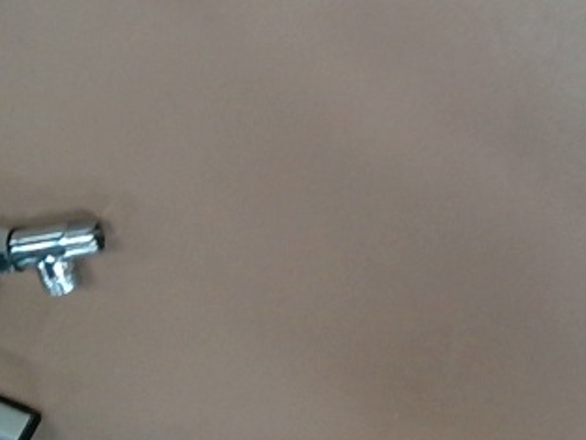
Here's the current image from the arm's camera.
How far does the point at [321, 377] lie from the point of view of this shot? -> approx. 45.4 cm
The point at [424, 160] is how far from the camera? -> approx. 38.6 cm
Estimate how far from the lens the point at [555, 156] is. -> approx. 37.9 cm
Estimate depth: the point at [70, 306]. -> approx. 44.0 cm
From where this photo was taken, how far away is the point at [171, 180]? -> approx. 40.0 cm
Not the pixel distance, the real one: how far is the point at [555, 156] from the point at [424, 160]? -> approx. 7.2 cm
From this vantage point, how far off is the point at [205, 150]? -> approx. 39.2 cm
